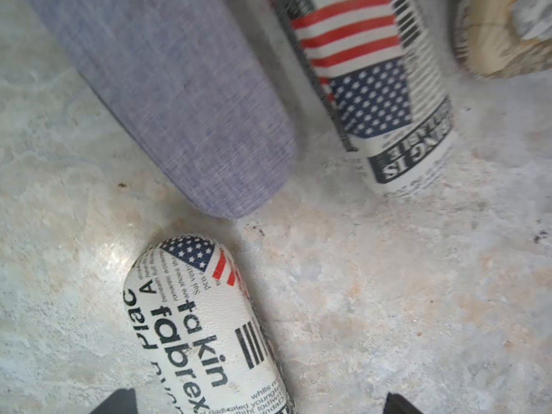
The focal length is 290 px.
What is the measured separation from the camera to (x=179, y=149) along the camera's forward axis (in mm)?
130

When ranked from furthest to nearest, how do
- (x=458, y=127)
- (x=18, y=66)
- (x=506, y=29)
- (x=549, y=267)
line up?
(x=549, y=267), (x=458, y=127), (x=506, y=29), (x=18, y=66)

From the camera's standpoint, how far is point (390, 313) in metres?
0.20

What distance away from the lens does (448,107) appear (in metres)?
0.15

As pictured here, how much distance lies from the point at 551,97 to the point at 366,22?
15.5 centimetres

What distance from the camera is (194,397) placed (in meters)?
0.14

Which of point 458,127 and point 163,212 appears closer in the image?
point 163,212

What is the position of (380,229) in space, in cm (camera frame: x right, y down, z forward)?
(6.7, 1.5, 18.9)

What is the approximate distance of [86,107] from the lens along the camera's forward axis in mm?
140

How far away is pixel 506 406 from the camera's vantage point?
0.25 m

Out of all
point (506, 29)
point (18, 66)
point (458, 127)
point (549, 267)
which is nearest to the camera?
point (18, 66)

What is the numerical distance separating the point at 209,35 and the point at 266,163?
5.5 cm

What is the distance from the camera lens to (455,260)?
207 mm

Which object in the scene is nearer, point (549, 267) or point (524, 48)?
point (524, 48)

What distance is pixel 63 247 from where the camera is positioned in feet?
0.48

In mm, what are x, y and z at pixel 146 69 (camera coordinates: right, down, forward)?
(-54, -52, 121)

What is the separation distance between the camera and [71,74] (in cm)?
13.7

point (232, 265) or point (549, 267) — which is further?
point (549, 267)

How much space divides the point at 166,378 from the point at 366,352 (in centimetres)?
13.8

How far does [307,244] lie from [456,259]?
11.3 centimetres

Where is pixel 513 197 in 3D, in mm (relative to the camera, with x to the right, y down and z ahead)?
(163, -5, 209)

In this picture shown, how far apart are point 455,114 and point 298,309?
0.490 ft
